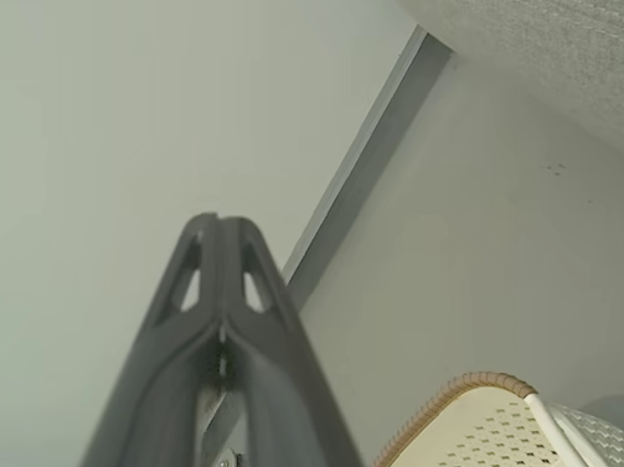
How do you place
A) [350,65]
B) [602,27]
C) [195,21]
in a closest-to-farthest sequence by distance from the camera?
[602,27] < [195,21] < [350,65]

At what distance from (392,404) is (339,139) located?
1.109 ft

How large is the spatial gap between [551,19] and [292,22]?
50.0 centimetres

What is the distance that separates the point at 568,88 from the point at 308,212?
59.9cm

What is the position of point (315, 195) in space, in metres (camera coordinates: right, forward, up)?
(0.004, 0.861, 0.053)

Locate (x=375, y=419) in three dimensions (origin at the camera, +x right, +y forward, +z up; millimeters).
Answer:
(73, 787, -226)

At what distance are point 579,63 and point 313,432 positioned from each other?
0.795 ft

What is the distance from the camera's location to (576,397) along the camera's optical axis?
57.8 cm

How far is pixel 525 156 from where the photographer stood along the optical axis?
2.257 ft

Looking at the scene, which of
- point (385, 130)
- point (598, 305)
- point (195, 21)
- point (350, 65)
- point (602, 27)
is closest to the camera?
point (602, 27)

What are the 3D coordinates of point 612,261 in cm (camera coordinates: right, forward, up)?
(25.5, 58.0, -2.3)

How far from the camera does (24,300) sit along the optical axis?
0.807m

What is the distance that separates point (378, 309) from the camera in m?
0.833

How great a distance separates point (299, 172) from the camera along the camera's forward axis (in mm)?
835

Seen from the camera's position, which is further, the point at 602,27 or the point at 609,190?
the point at 609,190

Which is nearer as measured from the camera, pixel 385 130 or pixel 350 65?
pixel 350 65

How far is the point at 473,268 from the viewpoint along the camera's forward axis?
71.0 cm

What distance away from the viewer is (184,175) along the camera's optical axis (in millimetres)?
784

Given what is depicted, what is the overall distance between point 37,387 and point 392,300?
545mm

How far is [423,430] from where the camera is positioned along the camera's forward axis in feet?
1.693

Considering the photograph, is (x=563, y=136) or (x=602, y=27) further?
(x=563, y=136)

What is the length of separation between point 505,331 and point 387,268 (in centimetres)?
20.8

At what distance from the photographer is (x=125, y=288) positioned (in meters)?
0.847
